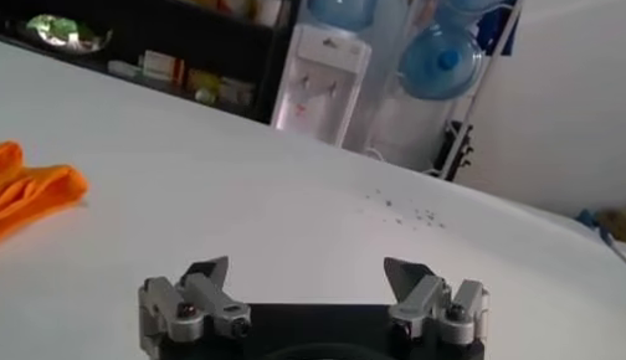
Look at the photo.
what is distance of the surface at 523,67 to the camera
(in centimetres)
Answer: About 177.5 cm.
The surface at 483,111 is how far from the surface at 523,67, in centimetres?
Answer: They're about 23.1 cm apart.
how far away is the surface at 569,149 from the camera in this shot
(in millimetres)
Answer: The camera is 1890 mm from the surface at 569,149.
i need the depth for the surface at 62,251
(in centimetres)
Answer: The camera is 29.8 cm from the surface at 62,251.
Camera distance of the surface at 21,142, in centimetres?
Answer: Roughly 41.4 cm.
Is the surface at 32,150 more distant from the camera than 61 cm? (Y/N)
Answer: N
